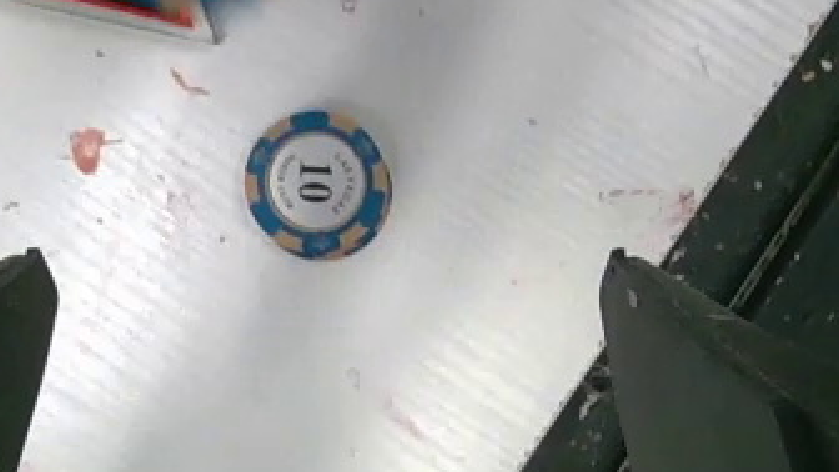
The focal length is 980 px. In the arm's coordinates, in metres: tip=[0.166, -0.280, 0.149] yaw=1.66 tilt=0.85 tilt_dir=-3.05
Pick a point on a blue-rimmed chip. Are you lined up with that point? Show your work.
Blue-rimmed chip: at (318, 183)
Where the gripper would land if lowered vertically: (345, 213)
Offset right in the image ≈ -0.008 m
Offset up in the image ≈ 0.009 m
Image right, in the arm's axes = (cos(yaw), sin(yaw)) = (cos(1.66), sin(1.66)) = (-0.089, 0.996)
Image up, in the arm's axes = (-sin(yaw), cos(yaw)) = (-0.996, -0.089)
Move = offset right · image right + offset up · image up = -0.008 · (-0.089, 0.996) + 0.009 · (-0.996, -0.089) = (-0.008, -0.009) m
New position = tip + move = (0.166, -0.280) + (-0.008, -0.009) = (0.158, -0.289) m
Length of the move = √((-0.008)² + (-0.009)²) = 0.012 m
Lined up (within 0.02 m)? 0.012 < 0.02, so yes
